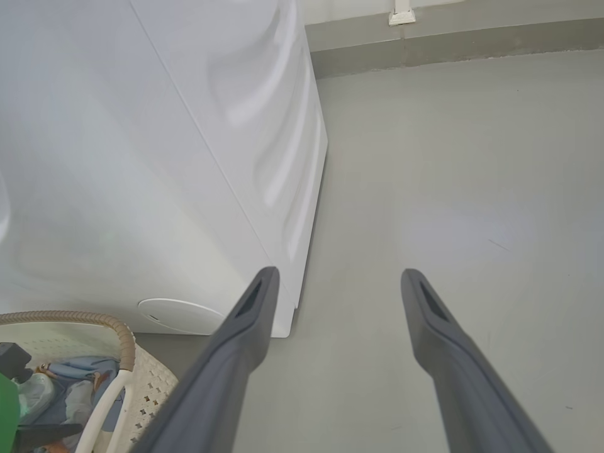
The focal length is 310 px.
Operator: camera to the washing machine located at (x=166, y=156) distance pls
(in centimeters)
Robot: Approx. 18.0 cm
Operator: What's the z-distance of the point at (x=296, y=162) from the camera? (in centimeters)
Robot: Approx. 41.1 cm
Operator: If I'm looking through this camera, how far away is the point at (x=262, y=89)? (in centimeters)
Robot: Approx. 31.1 cm
Operator: How far back from the lens is the point at (x=598, y=262)? (in centimeters)
Robot: Approx. 34.1 cm
Operator: What distance separates the point at (x=136, y=72) from the camera? (in centimeters)
Robot: Approx. 15.9 cm
Operator: 3 cm — is the point at (x=480, y=366) closer than that to the camera? (Y/N)
Robot: N
Operator: which one is more distant the point at (x=372, y=97) or the point at (x=39, y=297)
Robot: The point at (x=372, y=97)
